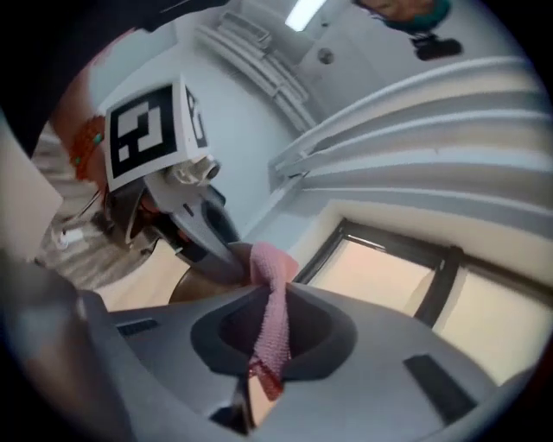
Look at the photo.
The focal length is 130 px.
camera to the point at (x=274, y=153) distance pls 1.89 m
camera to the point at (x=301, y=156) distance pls 1.65 m
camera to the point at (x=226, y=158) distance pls 1.66 m
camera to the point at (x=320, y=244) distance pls 1.12 m
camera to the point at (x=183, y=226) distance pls 0.08 m
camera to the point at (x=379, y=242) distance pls 0.78 m
